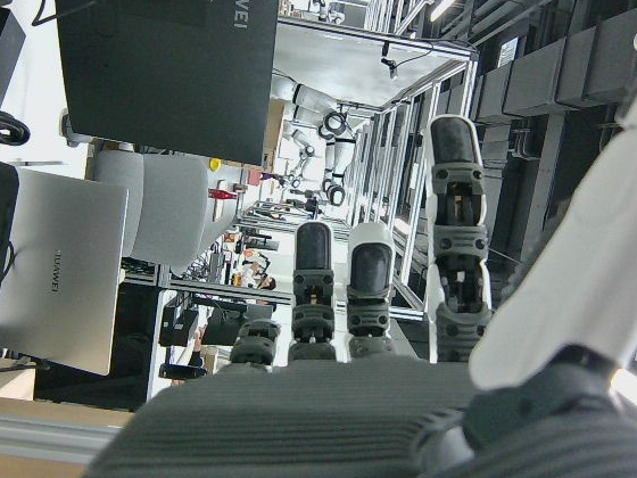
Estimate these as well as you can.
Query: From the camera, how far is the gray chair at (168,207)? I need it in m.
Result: I'd estimate 2.109m.
